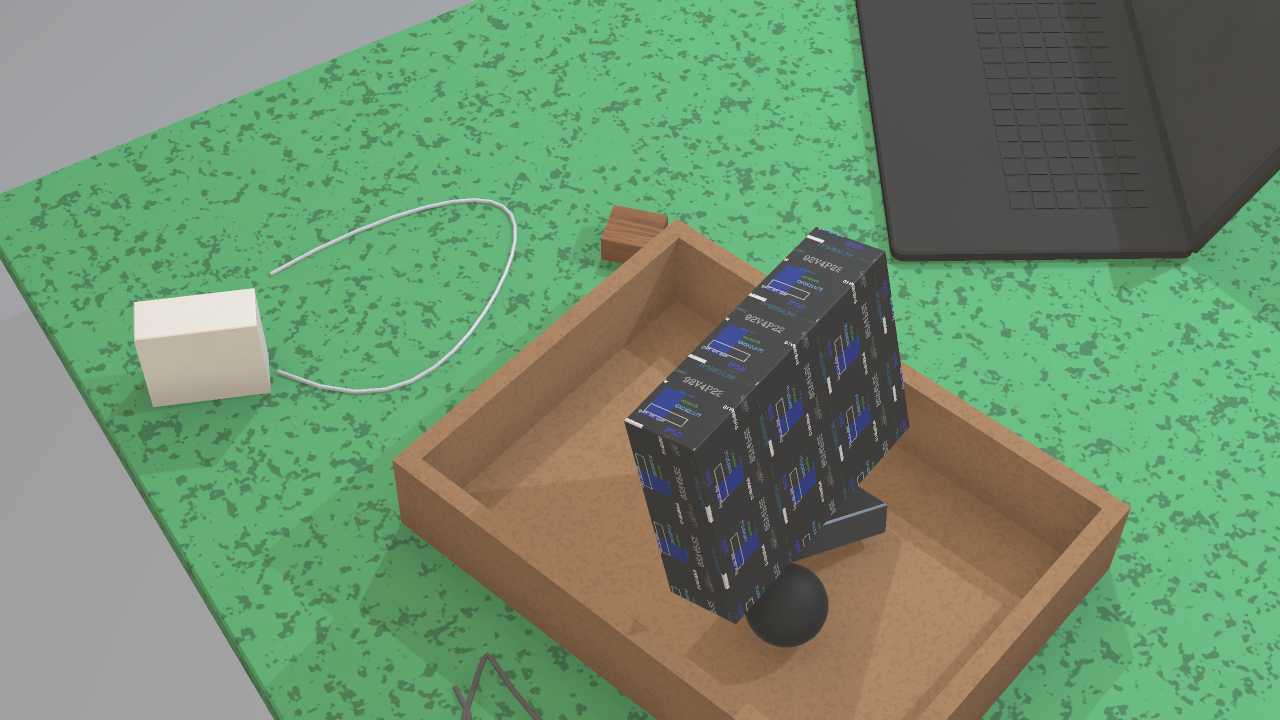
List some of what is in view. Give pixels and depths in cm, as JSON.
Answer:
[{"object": "box", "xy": [771, 422], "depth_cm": 125.1}]

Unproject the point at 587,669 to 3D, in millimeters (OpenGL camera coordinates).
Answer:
(-35, -208, -1348)

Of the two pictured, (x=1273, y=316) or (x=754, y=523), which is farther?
(x=1273, y=316)

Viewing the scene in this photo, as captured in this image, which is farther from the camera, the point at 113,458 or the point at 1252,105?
the point at 113,458

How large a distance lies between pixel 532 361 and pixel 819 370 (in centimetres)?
23.8

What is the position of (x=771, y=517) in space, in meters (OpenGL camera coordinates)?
(0.085, -0.102, -1.291)

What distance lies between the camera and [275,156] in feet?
5.412

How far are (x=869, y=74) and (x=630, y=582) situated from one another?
1.788 ft

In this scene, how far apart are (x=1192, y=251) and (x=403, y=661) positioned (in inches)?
27.59

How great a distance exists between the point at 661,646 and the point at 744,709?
68 mm

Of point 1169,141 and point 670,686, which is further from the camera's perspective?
point 1169,141

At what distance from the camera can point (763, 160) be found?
5.422 ft

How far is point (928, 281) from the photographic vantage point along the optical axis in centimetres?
157.1

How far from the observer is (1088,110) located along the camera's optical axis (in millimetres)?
1677

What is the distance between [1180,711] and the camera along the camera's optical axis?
133.3cm

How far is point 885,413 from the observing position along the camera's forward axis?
1366 mm

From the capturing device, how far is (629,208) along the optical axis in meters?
1.585

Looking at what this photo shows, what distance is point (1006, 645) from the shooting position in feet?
4.189
